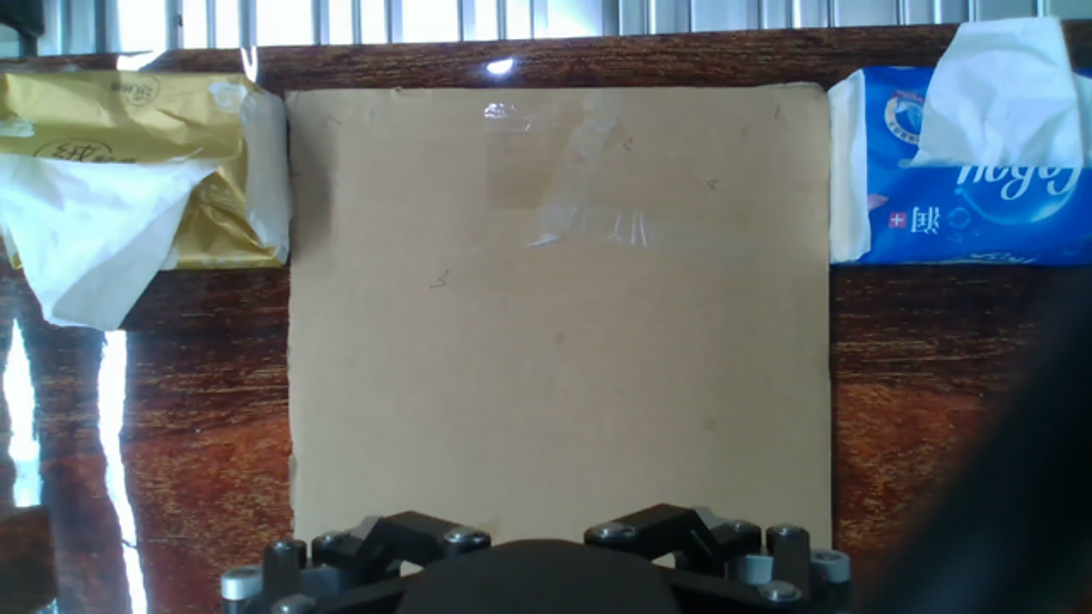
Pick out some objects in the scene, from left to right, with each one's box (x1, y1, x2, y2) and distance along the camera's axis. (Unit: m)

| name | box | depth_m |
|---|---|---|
| gold tissue pack | [0, 72, 292, 269] | 0.379 |
| brown cardboard sheet | [288, 85, 831, 544] | 0.409 |
| blue tissue pack | [858, 67, 1092, 266] | 0.377 |

